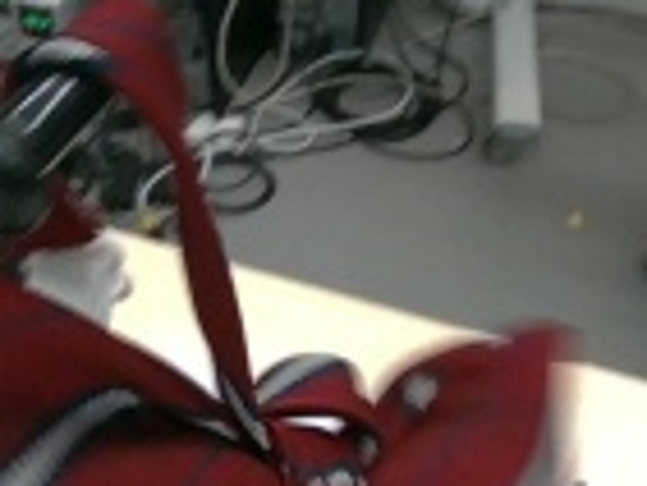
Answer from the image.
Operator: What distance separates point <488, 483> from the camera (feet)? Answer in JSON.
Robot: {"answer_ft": 0.6}
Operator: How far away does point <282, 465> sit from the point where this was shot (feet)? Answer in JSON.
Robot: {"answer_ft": 0.5}
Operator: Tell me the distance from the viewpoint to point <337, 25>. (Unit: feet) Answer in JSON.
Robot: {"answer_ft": 5.6}
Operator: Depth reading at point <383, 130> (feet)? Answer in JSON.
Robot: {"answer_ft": 5.3}
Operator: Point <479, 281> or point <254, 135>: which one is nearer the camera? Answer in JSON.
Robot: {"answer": "point <479, 281>"}
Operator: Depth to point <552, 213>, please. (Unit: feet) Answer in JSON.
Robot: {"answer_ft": 4.9}
